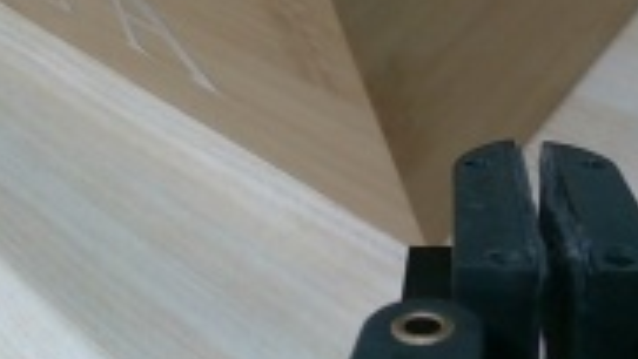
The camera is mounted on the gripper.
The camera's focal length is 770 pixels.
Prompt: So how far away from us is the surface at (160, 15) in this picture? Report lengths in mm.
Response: Roughly 146 mm.

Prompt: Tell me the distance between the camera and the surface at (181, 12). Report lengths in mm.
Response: Approximately 136 mm.

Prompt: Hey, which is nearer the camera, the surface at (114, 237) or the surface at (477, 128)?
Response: The surface at (477, 128) is nearer.

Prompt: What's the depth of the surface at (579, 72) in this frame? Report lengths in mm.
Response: The surface at (579, 72) sits about 151 mm away.

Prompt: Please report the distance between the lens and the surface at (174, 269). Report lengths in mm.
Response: That's 157 mm.

